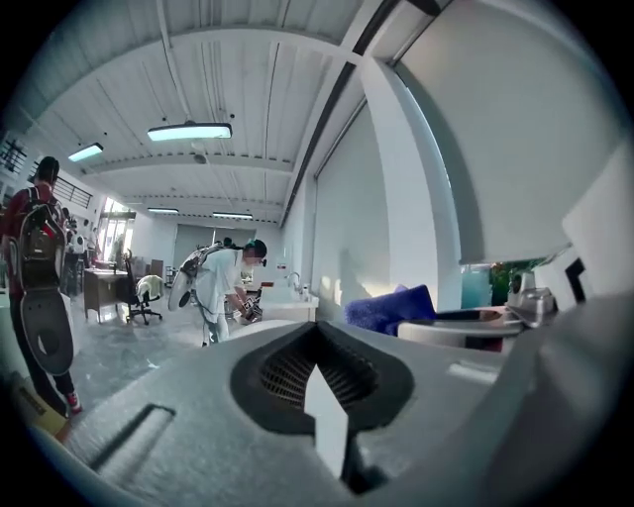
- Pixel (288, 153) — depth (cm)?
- 199.2 centimetres
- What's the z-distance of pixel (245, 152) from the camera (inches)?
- 73.2 inches
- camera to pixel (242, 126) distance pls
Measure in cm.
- 139.8 centimetres
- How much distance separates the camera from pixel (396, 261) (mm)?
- 753 millimetres
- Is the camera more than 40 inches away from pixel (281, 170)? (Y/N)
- Y
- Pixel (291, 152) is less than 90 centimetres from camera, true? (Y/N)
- N
